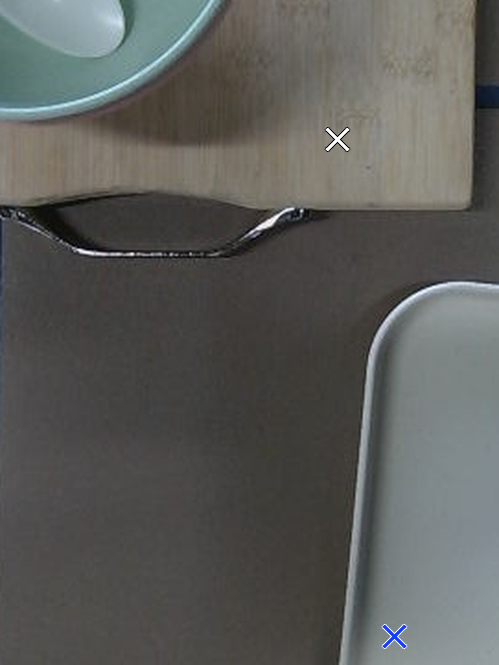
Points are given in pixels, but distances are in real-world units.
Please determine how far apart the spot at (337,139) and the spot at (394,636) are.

0.192 m.

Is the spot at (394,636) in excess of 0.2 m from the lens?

Yes.

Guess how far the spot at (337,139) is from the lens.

0.307 m.

